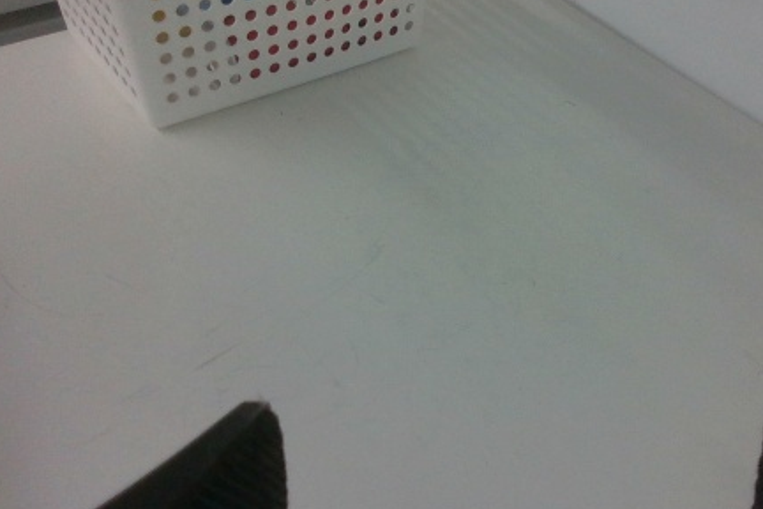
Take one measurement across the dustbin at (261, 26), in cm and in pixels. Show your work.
Real size ≈ 27.3 cm
Edges: (67, 26), (417, 26)
Size in the image = 417 - 67 = 350 px
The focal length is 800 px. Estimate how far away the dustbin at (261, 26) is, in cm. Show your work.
Depth = focal length × real size / size in the image = 800 × 27.3 / 350 = 62.4 cm
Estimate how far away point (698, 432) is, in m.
0.449
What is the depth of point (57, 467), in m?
0.394
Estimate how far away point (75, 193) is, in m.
0.532
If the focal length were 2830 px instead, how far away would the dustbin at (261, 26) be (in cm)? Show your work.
Depth = focal length × real size / size in the image = 2830 × 27.3 / 350 = 220.7 cm
